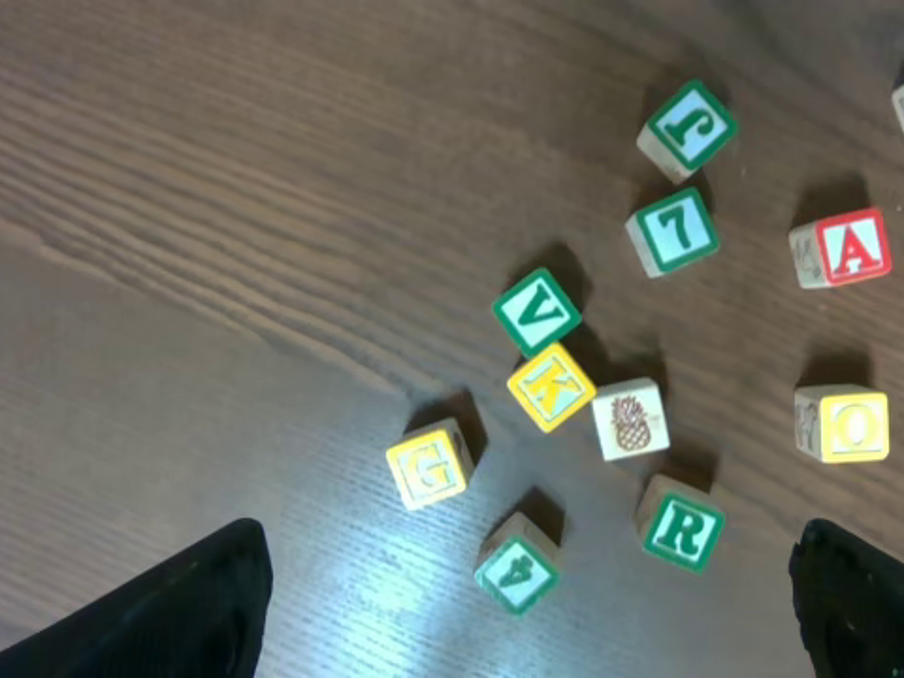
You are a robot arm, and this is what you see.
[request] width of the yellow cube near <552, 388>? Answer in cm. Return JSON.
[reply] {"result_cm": 3.0}
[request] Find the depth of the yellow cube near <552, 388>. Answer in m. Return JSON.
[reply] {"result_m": 0.274}
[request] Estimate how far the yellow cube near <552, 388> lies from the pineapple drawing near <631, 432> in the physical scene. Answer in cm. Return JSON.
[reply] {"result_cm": 4.0}
